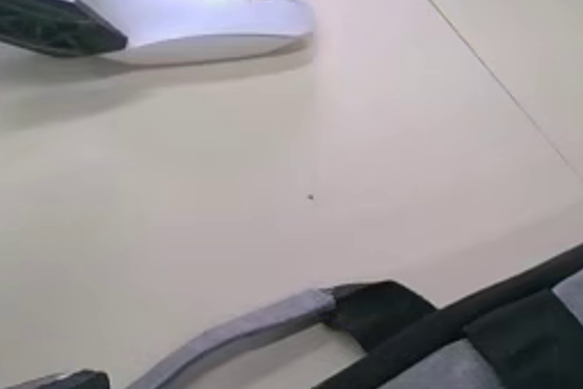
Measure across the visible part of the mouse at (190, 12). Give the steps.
Real size ~ 9.6 cm
Edge pixels: (109, 21), (302, 1)
Size in pixels = sqrt((302 - 109)**2 + (21 - 1)**2) = 194 px
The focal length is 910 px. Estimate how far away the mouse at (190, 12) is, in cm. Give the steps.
Depth = focal length * real size / size in pixels = 910 * 9.6 / 194 = 45.0 cm
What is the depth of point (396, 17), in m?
0.47
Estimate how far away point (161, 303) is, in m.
0.35
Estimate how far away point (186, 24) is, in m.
0.43
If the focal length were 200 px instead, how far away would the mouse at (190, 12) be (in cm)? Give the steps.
Depth = focal length * real size / size in pixels = 200 * 9.6 / 194 = 9.9 cm
